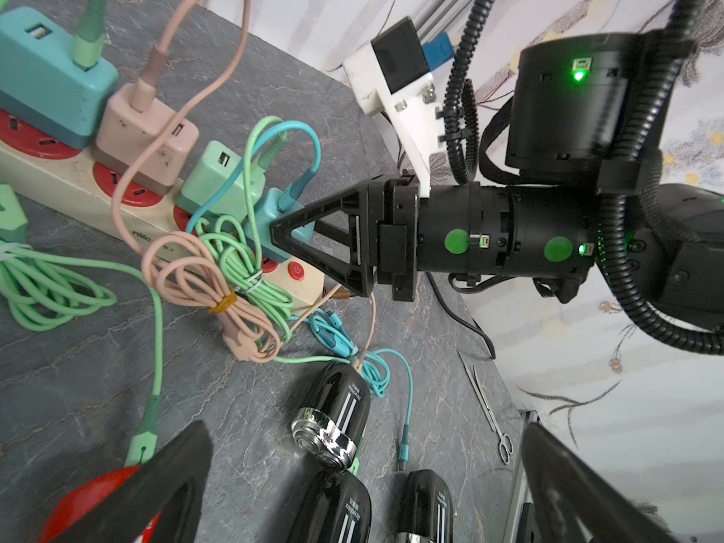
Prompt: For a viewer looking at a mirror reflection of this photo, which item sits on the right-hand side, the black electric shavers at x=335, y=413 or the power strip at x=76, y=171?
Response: the power strip

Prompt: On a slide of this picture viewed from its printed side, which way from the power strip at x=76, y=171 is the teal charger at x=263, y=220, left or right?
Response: right

